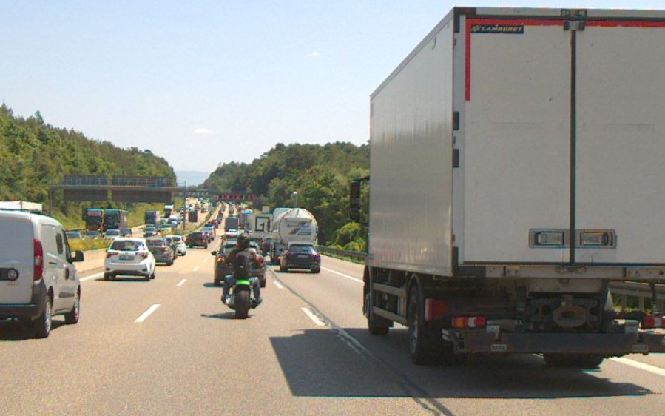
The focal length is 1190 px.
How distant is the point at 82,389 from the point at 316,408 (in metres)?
2.60

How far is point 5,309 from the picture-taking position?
669 inches

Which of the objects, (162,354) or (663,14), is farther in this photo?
(162,354)

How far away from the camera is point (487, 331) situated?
43.0 ft

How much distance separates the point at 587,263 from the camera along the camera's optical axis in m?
12.5

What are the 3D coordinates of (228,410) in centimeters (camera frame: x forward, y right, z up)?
(1072, -93, -174)

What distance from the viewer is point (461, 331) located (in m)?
13.2

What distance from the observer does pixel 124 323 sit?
21496 mm

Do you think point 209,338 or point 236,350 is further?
point 209,338

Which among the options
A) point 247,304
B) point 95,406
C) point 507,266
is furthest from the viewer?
point 247,304

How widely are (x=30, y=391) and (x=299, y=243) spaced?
1823 inches

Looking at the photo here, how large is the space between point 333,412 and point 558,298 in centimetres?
404

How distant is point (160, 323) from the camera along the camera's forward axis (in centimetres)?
2152

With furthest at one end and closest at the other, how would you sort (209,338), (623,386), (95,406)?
1. (209,338)
2. (623,386)
3. (95,406)

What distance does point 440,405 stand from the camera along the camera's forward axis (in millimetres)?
11551

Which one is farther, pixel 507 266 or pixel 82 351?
pixel 82 351

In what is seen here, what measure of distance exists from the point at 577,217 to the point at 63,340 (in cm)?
868

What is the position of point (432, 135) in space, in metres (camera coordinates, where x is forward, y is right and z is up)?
(14.23, 1.18, 0.82)

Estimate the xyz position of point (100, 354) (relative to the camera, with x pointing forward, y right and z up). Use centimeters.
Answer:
(1561, -307, -185)

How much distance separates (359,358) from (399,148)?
2.93 metres

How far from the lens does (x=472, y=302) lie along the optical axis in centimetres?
1450

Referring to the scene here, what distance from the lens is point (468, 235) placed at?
1223 cm

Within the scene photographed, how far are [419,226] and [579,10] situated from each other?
3.85 m
